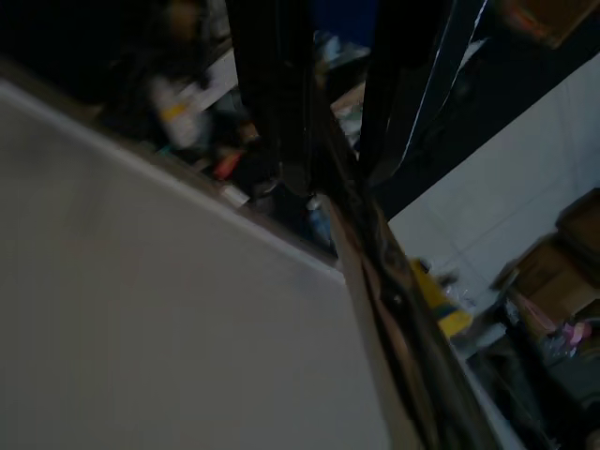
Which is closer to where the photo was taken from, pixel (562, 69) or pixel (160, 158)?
pixel (160, 158)
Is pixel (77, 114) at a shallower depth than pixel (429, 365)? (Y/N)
N
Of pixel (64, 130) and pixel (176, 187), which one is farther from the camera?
pixel (176, 187)
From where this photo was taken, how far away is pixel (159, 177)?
69.3 centimeters
